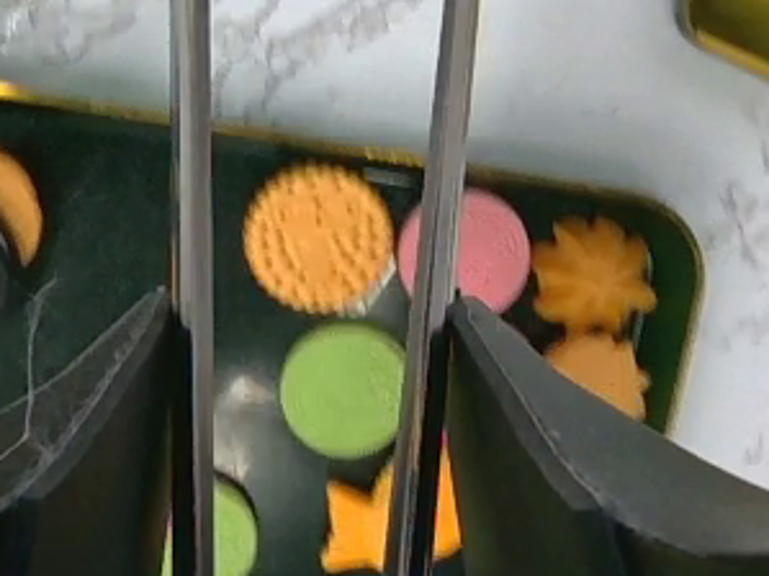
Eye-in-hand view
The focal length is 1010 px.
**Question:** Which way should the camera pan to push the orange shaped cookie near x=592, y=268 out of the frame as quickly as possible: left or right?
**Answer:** Left.

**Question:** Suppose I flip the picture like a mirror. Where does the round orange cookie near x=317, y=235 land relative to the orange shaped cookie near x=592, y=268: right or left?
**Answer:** Right.

